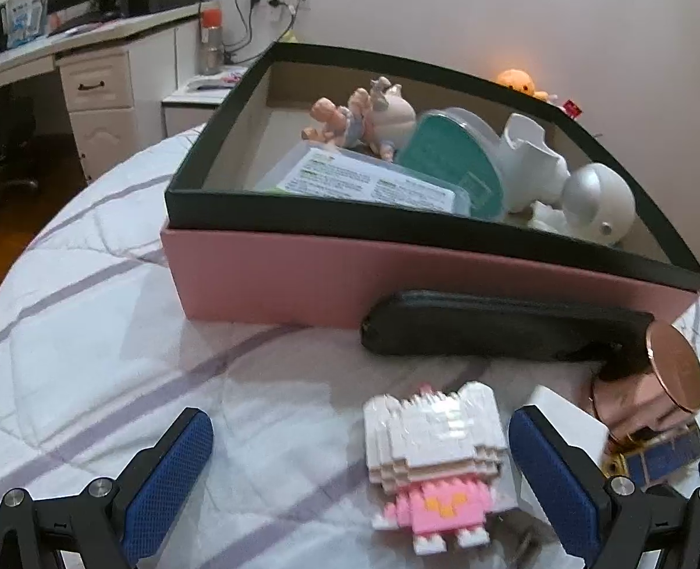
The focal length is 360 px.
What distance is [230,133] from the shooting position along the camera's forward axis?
0.519 feet

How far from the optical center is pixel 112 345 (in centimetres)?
11.5

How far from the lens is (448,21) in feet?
3.15

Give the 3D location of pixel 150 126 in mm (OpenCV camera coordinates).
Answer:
(-624, -505, 922)

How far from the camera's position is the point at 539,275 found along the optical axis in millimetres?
120

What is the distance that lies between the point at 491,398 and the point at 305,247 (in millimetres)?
76

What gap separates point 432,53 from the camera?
105.9 cm

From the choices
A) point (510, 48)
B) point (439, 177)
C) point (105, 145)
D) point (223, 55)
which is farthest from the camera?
point (223, 55)

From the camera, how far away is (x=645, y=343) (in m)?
0.11

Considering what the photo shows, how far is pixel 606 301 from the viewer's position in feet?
0.44

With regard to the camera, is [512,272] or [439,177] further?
[439,177]

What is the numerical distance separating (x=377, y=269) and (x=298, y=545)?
3.56 inches

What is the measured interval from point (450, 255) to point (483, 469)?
6.7 cm

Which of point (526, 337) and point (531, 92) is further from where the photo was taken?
point (531, 92)

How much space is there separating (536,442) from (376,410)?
0.05m

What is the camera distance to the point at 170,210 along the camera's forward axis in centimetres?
9.8

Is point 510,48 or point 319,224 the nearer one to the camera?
point 319,224

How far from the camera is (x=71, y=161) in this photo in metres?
1.36

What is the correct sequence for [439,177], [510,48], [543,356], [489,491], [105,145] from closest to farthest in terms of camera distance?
[489,491] → [543,356] → [439,177] → [105,145] → [510,48]

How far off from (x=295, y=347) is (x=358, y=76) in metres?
0.24

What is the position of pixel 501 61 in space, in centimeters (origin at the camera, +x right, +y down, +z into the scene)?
(53.4, -80.8, 102.1)

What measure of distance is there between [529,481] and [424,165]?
156 millimetres

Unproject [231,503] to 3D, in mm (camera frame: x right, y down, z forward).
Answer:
(-36, 65, 90)
